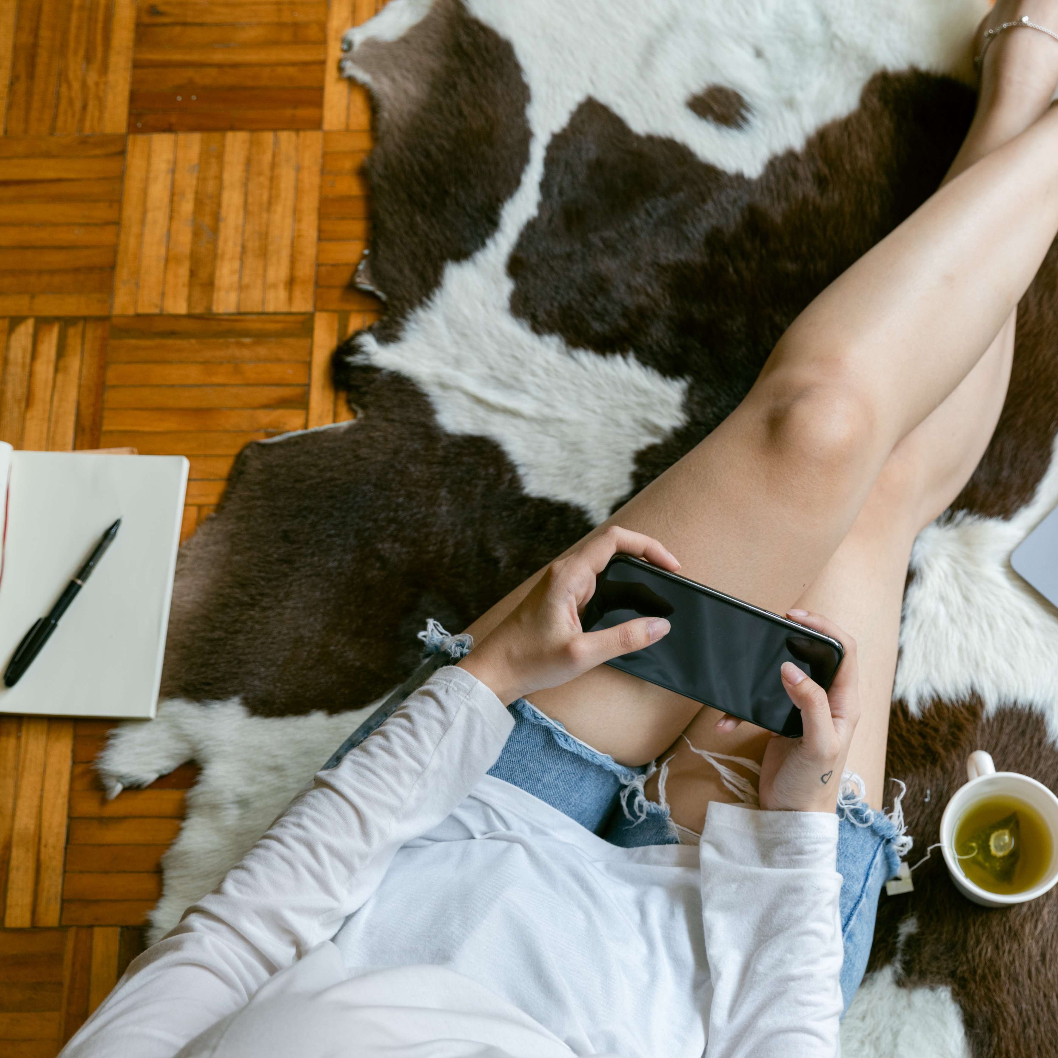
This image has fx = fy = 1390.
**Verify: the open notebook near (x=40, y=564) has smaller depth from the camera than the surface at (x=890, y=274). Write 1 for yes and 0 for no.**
0

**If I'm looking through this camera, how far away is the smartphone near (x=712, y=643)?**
77.4 cm

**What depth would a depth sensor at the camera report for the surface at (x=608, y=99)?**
115.8 cm

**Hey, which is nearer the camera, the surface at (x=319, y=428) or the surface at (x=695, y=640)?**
The surface at (x=695, y=640)

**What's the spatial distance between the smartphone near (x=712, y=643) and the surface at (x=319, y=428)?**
48.0 cm

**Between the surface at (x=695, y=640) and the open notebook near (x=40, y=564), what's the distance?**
58.8 cm

